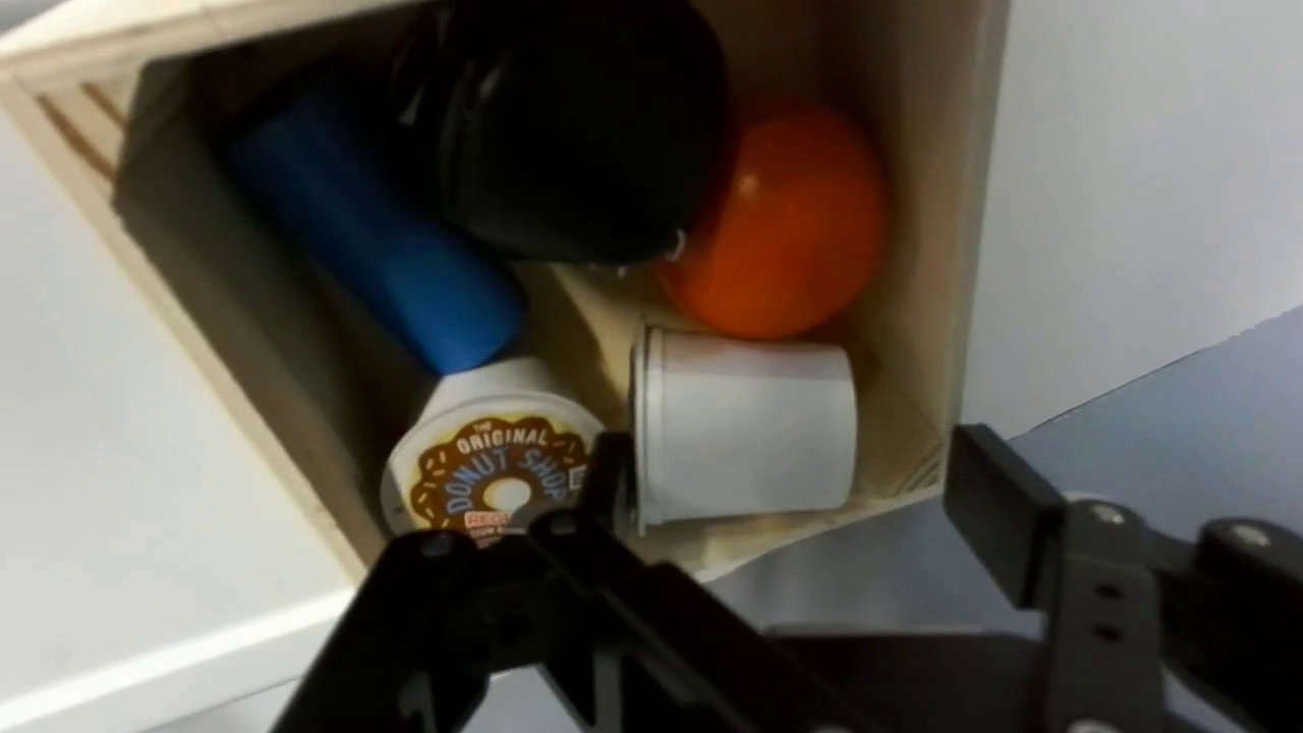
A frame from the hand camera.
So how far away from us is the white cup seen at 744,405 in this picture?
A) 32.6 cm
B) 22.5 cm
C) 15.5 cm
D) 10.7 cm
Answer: C
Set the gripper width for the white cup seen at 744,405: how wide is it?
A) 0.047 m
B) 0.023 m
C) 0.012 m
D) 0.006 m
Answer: A
